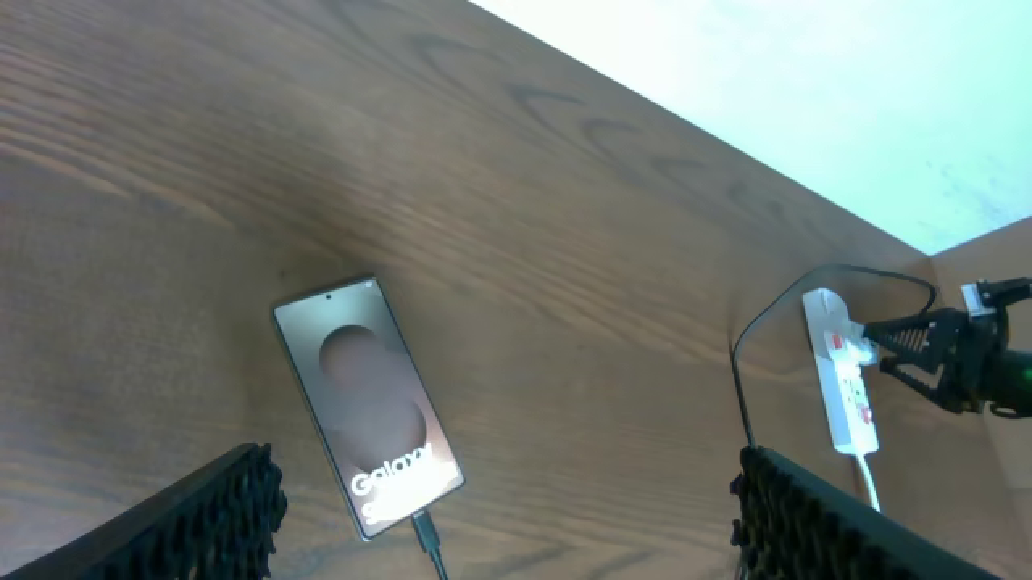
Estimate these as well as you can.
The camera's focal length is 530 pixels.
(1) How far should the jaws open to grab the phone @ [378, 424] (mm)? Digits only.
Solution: 73
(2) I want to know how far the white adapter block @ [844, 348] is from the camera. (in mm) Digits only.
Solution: 614
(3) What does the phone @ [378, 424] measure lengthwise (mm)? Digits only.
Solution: 159
